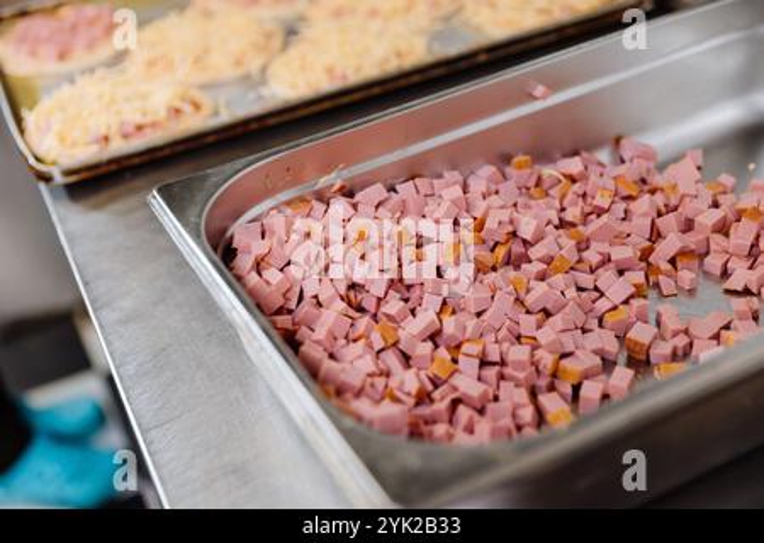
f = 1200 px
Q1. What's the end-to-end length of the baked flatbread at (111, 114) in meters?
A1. 0.130 meters

